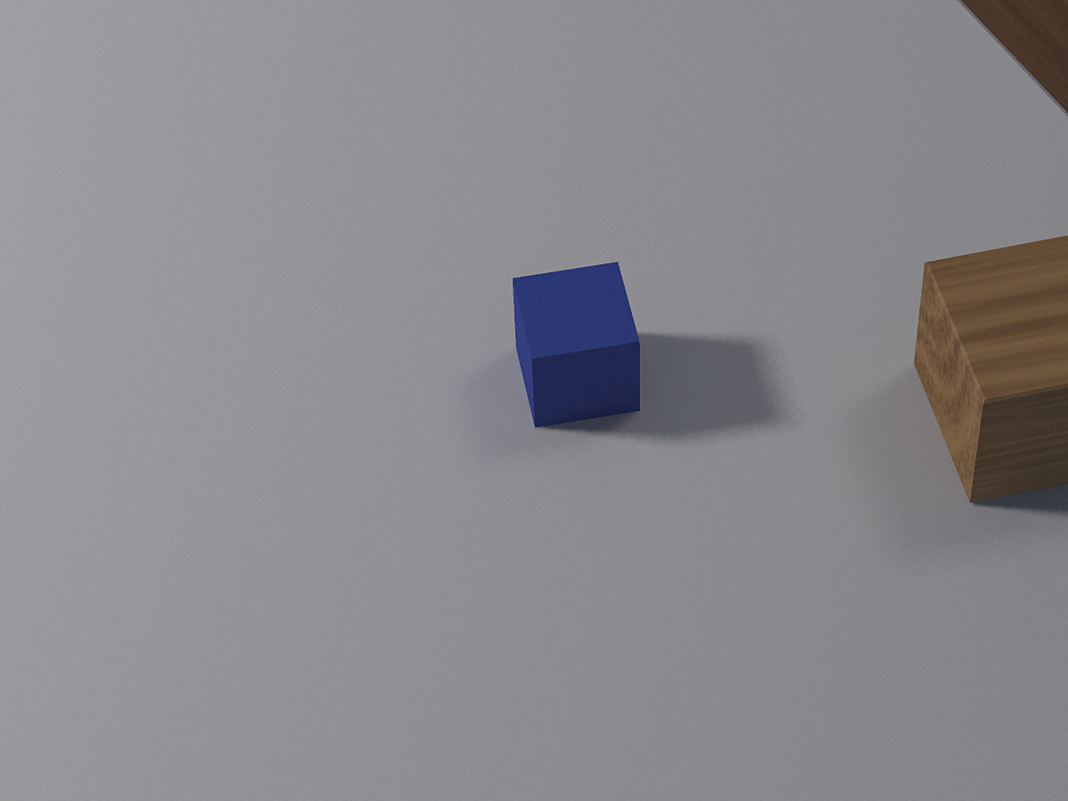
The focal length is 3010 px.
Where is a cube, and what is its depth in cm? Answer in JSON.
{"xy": [577, 344], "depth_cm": 55.7}
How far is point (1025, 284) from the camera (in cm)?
55.1
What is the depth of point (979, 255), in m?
0.555
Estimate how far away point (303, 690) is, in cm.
53.5
